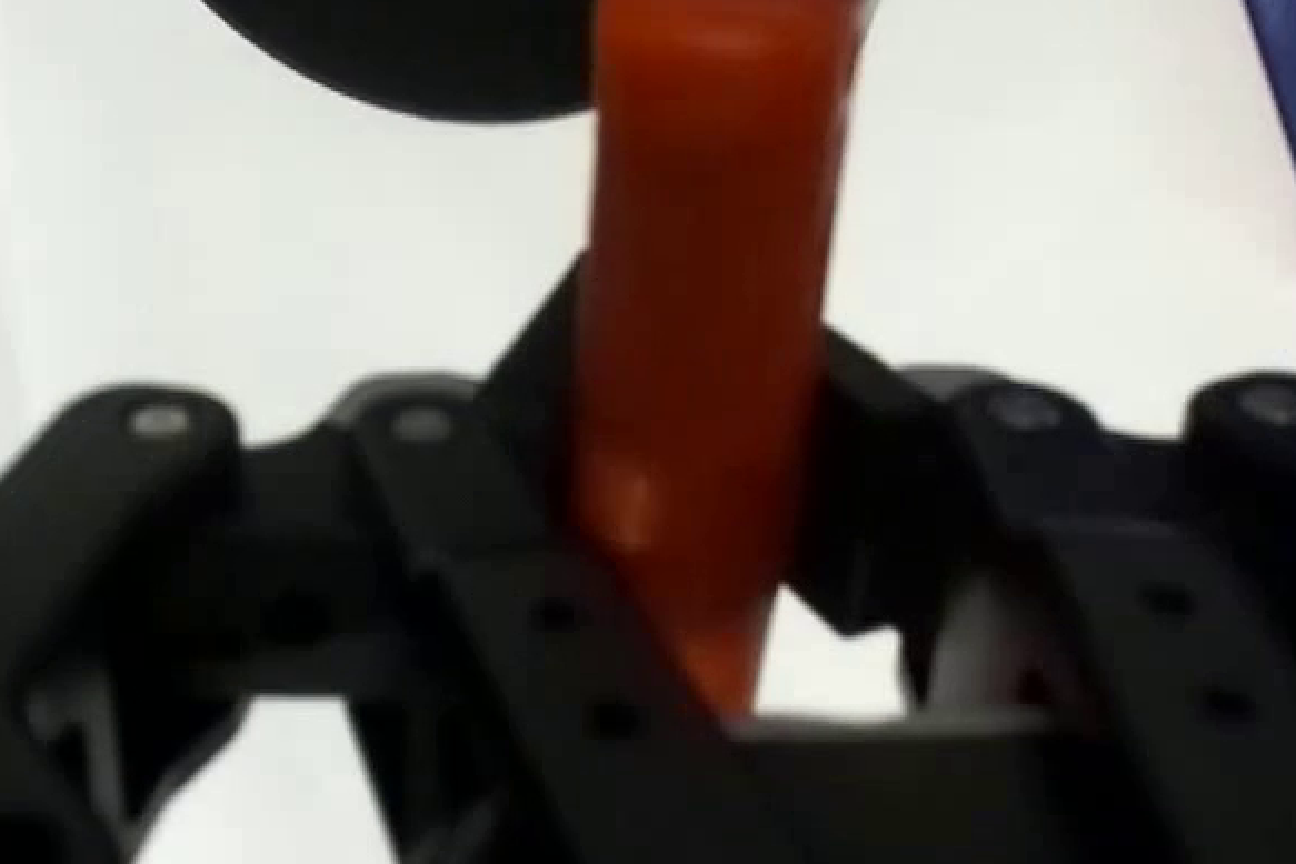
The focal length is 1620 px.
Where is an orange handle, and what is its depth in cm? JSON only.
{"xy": [710, 276], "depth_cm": 13.2}
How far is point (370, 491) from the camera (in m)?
0.123
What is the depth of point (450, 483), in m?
0.119
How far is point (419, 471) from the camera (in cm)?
12.1
